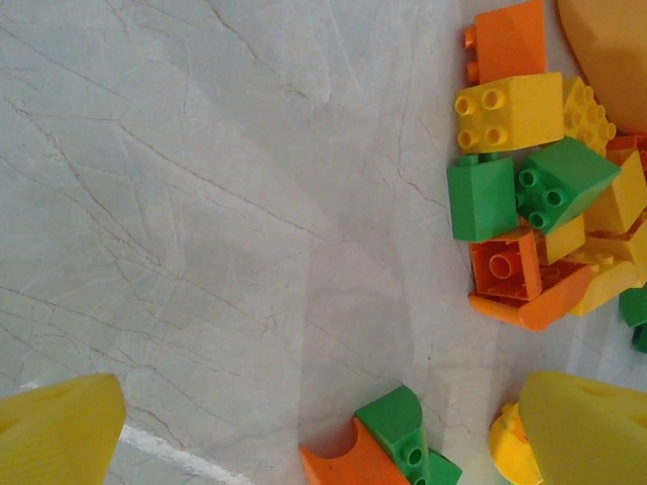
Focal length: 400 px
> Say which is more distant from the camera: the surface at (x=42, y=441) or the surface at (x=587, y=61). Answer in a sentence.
The surface at (x=587, y=61) is more distant.
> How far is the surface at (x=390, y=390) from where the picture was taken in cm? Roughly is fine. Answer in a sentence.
It's roughly 20 cm from the lens.
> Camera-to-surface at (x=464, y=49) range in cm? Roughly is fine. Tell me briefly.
Estimated at 20 cm.
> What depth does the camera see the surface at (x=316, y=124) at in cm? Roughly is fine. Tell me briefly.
16 cm or so.
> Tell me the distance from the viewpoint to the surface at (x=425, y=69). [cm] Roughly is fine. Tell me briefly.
Around 19 cm.
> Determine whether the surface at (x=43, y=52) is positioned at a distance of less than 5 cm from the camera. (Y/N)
N
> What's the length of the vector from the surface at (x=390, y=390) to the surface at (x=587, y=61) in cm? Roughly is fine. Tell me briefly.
Around 22 cm.
